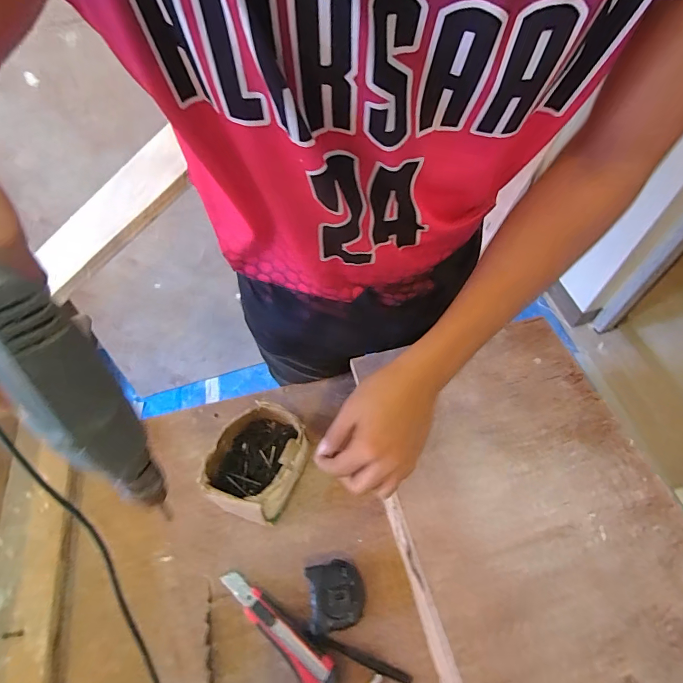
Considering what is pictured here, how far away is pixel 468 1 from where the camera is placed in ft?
0.58

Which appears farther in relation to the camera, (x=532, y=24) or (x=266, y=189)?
(x=266, y=189)

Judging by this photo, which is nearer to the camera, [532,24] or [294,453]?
[532,24]

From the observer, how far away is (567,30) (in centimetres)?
19.1

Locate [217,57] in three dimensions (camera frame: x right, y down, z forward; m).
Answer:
(-0.064, -0.147, 0.201)

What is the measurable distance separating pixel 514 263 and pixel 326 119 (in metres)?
0.21

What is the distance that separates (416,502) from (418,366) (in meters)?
0.17

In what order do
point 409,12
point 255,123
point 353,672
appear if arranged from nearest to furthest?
point 409,12, point 255,123, point 353,672

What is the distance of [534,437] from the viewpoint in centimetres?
47.4

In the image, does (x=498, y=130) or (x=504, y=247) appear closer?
(x=498, y=130)

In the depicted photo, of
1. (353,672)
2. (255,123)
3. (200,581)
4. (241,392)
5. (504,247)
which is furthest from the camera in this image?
(241,392)

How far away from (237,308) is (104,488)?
31.68 inches

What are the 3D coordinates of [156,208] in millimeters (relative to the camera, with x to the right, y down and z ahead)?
(-236, -169, 495)

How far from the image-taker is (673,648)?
0.35 m

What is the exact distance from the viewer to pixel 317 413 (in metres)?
0.60

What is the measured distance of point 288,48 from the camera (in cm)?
19.7

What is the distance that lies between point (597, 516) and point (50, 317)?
1.731ft

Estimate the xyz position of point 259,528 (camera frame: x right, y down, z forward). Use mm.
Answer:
(-110, 252, 523)

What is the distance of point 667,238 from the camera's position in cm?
111.0

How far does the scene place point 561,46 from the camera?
0.653 feet

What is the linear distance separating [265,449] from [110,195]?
43.2 centimetres

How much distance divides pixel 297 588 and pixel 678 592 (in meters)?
0.40

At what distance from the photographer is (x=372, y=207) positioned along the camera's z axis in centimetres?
30.9
